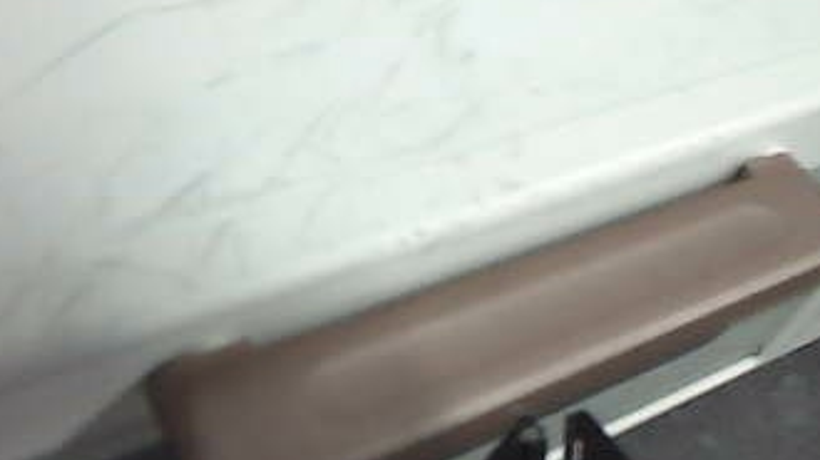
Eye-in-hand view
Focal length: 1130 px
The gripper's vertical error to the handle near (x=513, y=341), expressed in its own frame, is 2.1 centimeters down.
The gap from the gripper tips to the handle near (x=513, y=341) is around 5.9 centimeters.
